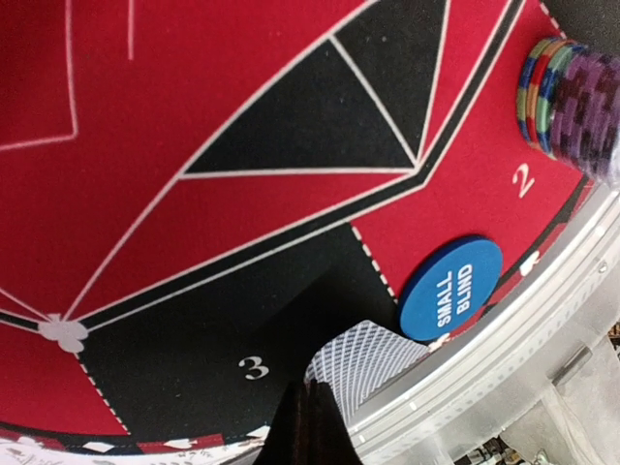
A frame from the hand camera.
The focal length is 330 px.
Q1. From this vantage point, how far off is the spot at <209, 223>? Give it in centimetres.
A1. About 7.3 cm

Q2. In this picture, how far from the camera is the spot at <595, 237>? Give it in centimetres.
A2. About 15.8 cm

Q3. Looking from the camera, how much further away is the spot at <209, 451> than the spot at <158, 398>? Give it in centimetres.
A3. About 4.2 cm

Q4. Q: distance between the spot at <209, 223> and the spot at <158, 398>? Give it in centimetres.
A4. About 7.8 cm

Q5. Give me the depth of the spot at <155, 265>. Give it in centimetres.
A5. About 7.4 cm

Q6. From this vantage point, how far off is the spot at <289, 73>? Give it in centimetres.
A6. About 6.1 cm

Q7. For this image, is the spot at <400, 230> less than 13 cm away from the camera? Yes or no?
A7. Yes

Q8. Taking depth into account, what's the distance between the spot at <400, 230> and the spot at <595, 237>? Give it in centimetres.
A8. About 17.4 cm

